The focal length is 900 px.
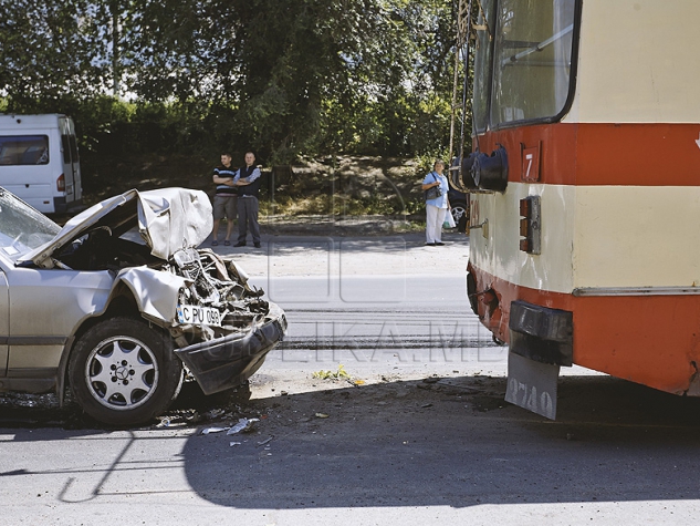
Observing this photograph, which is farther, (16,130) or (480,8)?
(16,130)

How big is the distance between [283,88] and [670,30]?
56.2 ft

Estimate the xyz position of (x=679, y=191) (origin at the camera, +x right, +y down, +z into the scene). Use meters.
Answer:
(1.74, -0.38, 4.79)

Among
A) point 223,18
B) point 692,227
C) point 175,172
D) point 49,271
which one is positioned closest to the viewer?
point 692,227

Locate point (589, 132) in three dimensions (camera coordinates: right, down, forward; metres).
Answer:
(1.26, -0.68, 4.75)

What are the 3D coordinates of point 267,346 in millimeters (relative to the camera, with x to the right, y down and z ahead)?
(-555, 555, 6029)

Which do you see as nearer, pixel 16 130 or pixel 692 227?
pixel 692 227

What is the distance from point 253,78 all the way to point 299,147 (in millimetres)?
2044

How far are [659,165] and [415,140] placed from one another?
1926cm

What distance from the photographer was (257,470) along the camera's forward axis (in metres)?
4.89

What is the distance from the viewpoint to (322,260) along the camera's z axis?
16214 millimetres

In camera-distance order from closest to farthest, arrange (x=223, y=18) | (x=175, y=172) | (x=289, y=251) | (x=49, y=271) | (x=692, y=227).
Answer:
(x=692, y=227), (x=49, y=271), (x=289, y=251), (x=223, y=18), (x=175, y=172)

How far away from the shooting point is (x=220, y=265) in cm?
703

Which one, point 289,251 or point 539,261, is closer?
point 539,261

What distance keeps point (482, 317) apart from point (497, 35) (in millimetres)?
1880

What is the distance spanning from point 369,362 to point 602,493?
3.44 m

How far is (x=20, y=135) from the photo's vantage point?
76.2 feet

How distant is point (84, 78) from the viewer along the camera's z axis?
992 inches

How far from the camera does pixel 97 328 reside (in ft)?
18.5

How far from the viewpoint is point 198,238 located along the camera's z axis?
672cm

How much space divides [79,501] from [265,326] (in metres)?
1.97

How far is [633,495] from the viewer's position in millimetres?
4474

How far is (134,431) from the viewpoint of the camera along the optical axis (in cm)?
564
